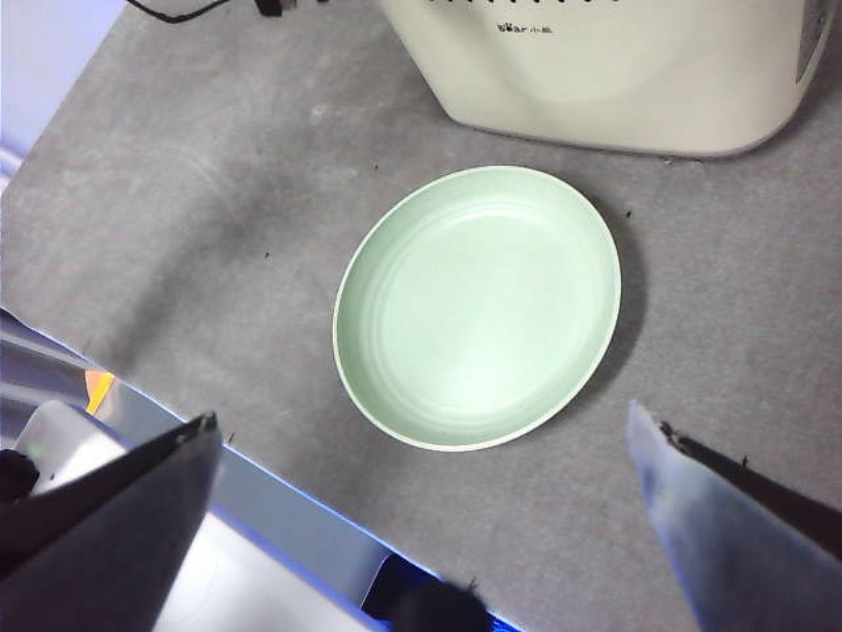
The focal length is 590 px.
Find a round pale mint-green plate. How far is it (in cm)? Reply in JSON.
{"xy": [478, 302], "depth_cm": 39.9}
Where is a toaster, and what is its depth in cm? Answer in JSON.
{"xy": [682, 78], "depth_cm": 30.4}
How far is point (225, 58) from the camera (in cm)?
64.8
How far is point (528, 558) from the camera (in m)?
0.333
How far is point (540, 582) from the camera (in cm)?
32.5
